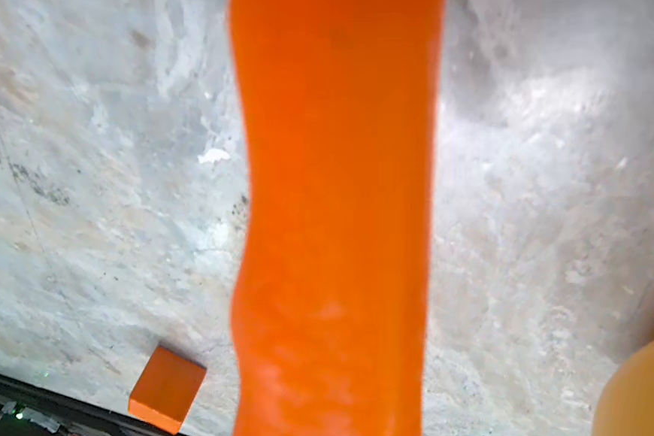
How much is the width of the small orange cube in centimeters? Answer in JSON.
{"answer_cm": 2.9}
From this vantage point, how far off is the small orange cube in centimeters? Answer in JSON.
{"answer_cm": 25.9}
